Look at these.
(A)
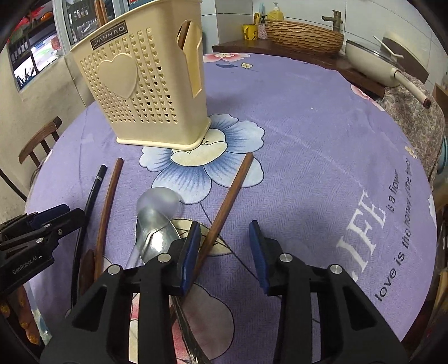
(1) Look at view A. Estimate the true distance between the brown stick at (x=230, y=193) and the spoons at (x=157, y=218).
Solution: 6.3 centimeters.
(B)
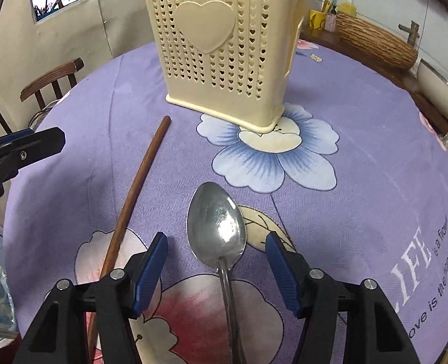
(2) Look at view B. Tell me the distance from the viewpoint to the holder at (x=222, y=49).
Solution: 13.7 centimeters.
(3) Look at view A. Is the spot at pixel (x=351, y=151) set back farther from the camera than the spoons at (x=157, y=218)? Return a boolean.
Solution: True
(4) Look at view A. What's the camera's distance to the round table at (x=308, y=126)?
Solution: 19.2 centimeters.
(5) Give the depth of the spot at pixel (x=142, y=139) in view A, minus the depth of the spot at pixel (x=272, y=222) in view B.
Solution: 6.2 centimeters.
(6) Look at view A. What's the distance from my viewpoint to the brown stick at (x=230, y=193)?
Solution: 14.4 centimeters.
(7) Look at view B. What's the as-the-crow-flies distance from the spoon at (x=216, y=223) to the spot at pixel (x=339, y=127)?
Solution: 17.9 centimeters.
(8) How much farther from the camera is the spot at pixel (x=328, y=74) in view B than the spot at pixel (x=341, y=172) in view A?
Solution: 13.8 centimeters.
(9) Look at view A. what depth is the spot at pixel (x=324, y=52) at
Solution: 47.2 centimeters.
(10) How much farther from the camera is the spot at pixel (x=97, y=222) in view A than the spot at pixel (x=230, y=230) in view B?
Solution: 2.0 centimeters.
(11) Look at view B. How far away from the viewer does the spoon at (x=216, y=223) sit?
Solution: 11.8 centimeters.
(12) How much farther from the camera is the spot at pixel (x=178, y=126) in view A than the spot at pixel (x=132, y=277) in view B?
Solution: 8.9 centimeters.
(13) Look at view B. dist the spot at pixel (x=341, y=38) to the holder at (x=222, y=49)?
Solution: 76.6 centimeters.
